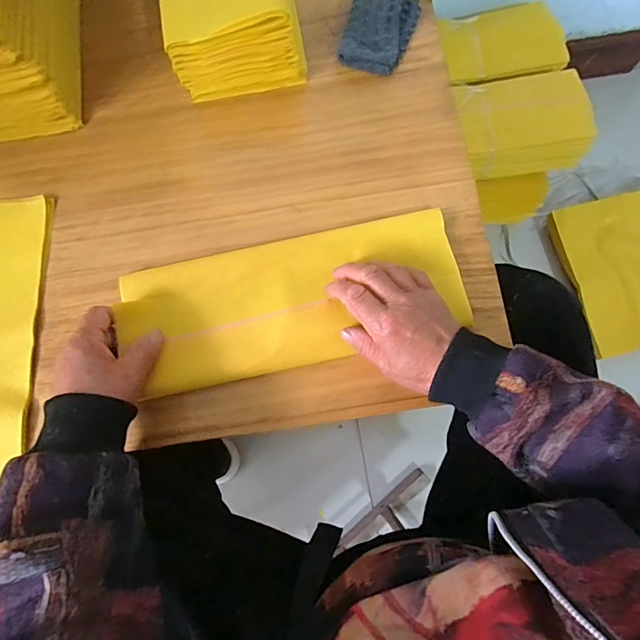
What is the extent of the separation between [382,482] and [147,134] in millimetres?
686

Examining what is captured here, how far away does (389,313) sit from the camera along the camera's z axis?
1.074 ft

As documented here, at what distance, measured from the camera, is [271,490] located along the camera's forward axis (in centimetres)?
80.3

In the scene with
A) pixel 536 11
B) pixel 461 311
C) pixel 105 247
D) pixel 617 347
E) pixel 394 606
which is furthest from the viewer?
pixel 617 347

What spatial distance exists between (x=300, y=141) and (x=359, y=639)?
17.27 inches

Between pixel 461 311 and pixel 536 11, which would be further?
pixel 536 11

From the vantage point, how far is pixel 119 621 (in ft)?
0.870

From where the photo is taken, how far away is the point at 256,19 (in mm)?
377

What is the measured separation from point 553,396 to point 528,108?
0.548 m

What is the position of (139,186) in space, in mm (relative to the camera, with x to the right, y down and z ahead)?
(-188, -140, 444)

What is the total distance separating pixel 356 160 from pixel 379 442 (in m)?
0.566

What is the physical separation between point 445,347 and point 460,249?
0.129 m

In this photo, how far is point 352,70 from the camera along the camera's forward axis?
1.493ft

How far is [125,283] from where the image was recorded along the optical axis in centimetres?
40.5

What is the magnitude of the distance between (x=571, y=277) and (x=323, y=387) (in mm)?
678

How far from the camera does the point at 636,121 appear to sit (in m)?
1.163

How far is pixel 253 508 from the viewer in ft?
2.579

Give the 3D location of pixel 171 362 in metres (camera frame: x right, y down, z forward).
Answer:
(-0.131, 0.038, 0.371)

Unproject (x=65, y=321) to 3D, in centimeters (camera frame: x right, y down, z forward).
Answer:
(-24.9, 0.2, 41.6)

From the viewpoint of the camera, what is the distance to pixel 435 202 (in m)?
0.410

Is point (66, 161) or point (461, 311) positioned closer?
point (461, 311)

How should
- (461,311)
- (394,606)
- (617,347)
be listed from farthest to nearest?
1. (617,347)
2. (461,311)
3. (394,606)

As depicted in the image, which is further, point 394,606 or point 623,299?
point 623,299
